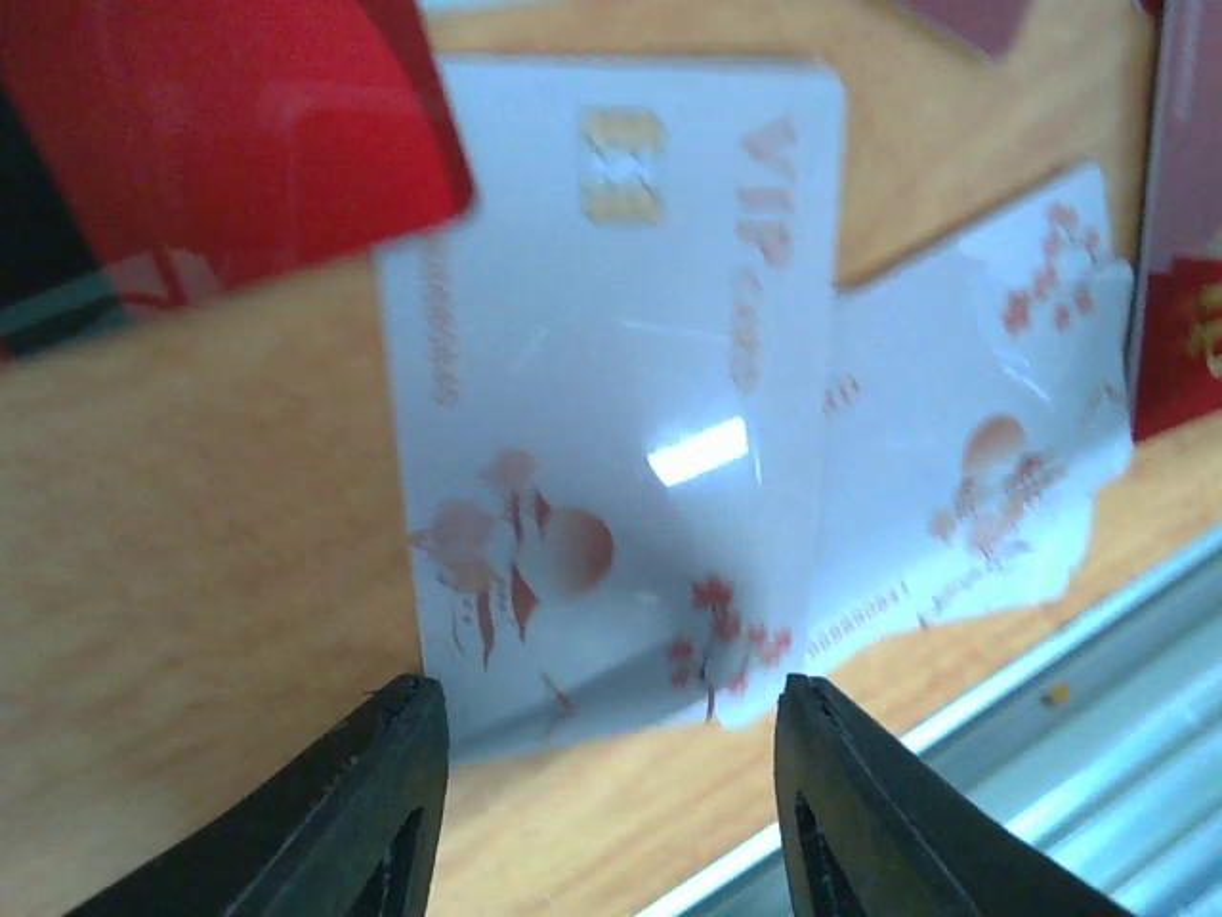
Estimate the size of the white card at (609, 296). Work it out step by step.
Actual size ~ 8.6 cm
Opposite edges: (606, 732), (612, 61)
Size in the image = sqrt((612 - 606)**2 + (732 - 61)**2) = 671 px
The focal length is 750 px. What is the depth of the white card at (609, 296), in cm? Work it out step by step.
Distance from the camera = focal length * actual size / size in the image = 750 * 8.6 / 671 = 9.6 cm
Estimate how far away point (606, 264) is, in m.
0.086
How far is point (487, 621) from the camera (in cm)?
9.5
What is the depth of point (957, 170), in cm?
10.0
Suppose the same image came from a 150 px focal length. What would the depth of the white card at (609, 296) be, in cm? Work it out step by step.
Distance from the camera = focal length * actual size / size in the image = 150 * 8.6 / 671 = 1.9 cm
